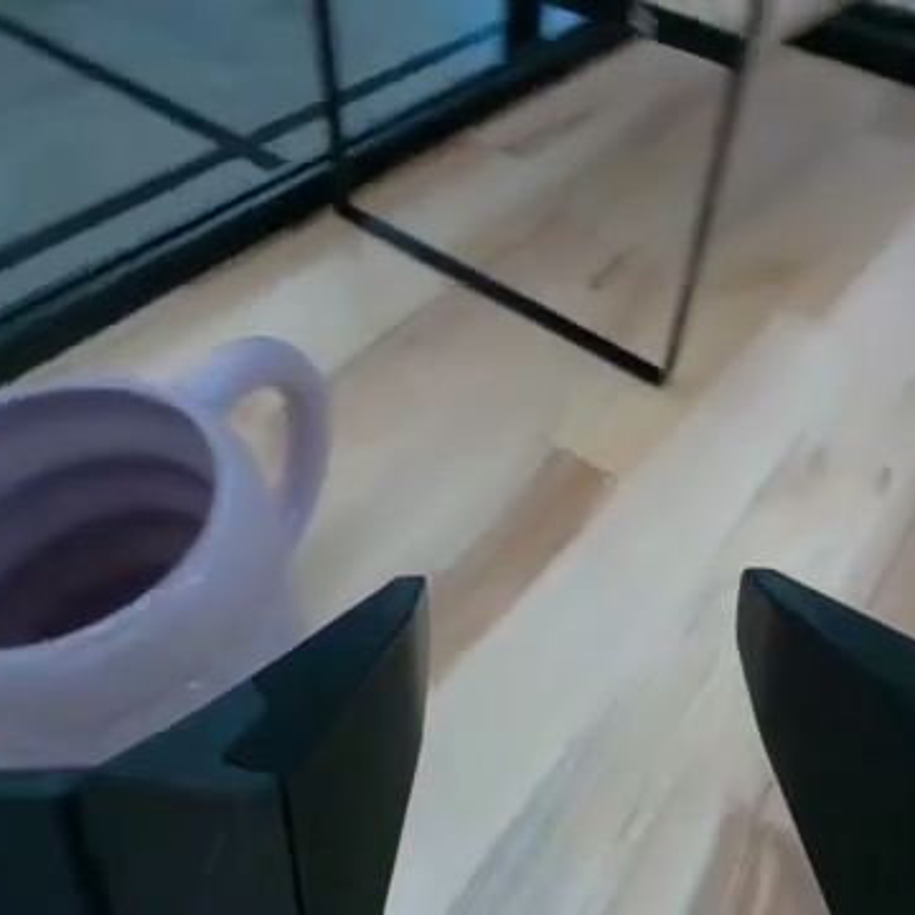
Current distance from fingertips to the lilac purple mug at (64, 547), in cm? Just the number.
16.5

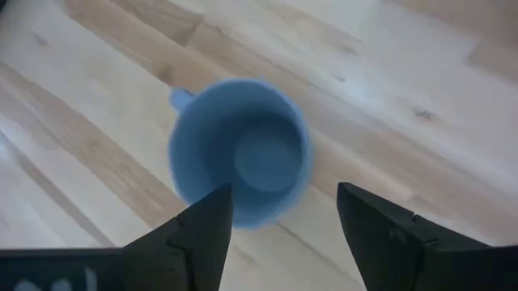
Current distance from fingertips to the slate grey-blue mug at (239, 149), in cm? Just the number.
14.4

